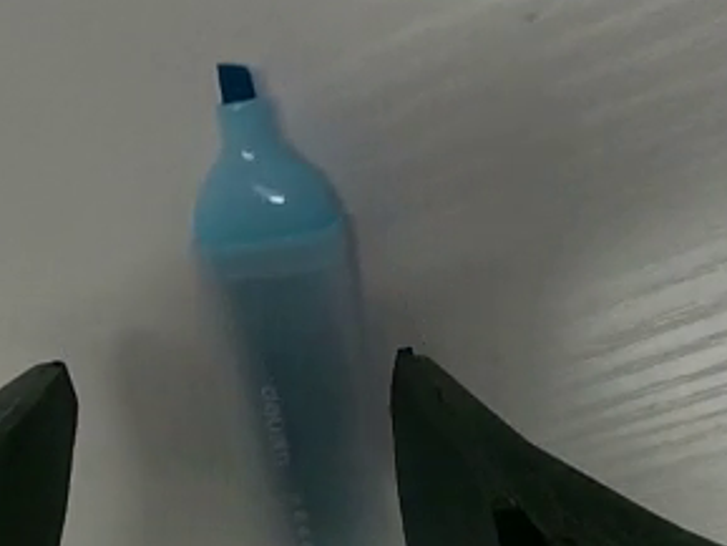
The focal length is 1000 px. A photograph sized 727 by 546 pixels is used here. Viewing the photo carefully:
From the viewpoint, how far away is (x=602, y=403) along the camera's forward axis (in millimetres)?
166

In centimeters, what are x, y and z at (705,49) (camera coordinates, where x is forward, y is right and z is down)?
(14.7, 4.9, -3.2)

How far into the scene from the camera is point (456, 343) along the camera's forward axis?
165mm

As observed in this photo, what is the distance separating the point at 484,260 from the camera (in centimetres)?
16.0

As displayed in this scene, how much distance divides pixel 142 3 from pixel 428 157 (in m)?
0.05

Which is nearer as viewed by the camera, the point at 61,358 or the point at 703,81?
the point at 703,81

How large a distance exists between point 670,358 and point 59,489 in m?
0.10

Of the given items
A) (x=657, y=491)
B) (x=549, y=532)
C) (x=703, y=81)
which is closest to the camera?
(x=549, y=532)

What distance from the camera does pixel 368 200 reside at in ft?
0.52

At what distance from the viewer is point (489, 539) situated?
0.09m

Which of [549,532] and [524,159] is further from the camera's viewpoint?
[524,159]

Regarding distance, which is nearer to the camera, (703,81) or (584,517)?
(584,517)

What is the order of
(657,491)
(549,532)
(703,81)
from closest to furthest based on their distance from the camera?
(549,532), (703,81), (657,491)

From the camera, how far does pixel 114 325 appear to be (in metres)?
0.17

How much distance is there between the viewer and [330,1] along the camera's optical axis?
149 millimetres

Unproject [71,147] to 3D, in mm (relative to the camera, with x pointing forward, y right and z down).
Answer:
(160, -48, -21)

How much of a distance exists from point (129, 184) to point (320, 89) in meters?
0.04

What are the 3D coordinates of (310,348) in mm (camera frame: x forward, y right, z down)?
(164, -9, 12)

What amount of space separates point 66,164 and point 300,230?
0.04 m

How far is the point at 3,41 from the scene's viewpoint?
0.509ft

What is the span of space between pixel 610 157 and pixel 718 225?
0.064 ft

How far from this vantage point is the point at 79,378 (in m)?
0.17

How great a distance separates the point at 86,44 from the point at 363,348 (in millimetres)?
67
